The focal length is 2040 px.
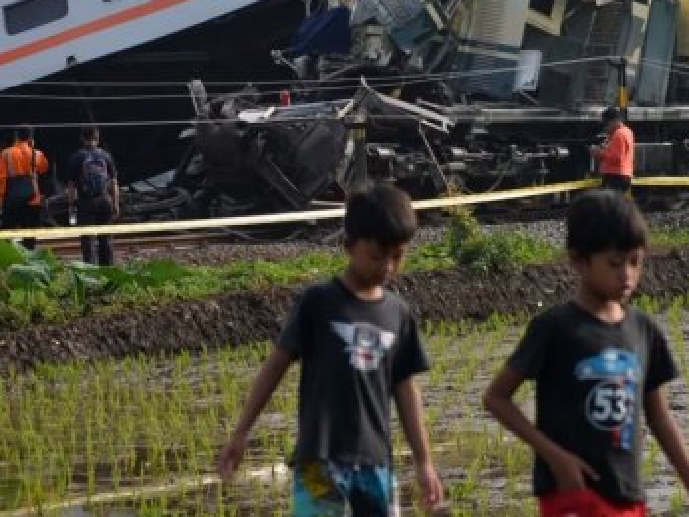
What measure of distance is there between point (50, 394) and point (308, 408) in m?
7.54

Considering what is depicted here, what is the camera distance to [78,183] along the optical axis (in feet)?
68.3

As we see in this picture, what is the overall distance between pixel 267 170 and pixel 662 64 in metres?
7.83

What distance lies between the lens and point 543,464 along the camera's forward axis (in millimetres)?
5914

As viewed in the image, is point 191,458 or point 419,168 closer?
point 191,458

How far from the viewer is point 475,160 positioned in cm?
2757

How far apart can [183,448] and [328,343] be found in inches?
205

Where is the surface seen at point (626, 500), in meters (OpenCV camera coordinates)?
(0.81, 0.69, 5.86)

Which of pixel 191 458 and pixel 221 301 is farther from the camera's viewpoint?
pixel 221 301

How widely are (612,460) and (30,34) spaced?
24110 mm

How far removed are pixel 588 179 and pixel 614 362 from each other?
64.2 ft

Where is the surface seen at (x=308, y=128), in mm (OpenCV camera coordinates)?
(-443, -1613, 25266)

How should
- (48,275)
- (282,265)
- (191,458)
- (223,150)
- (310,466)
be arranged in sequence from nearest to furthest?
(310,466)
(191,458)
(48,275)
(282,265)
(223,150)

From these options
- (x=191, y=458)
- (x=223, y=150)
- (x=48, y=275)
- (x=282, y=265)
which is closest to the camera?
(x=191, y=458)

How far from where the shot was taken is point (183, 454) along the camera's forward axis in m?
11.1

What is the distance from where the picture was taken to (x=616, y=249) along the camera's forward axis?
5.90 m

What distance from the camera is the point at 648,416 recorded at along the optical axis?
6.23m

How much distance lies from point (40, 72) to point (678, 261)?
11.8m

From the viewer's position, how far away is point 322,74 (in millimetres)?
27701

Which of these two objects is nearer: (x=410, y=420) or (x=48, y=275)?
(x=410, y=420)

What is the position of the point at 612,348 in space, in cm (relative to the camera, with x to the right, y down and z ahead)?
(77, 26, 590)

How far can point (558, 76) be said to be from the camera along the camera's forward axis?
95.9 feet

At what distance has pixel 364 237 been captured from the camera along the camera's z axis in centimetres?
619
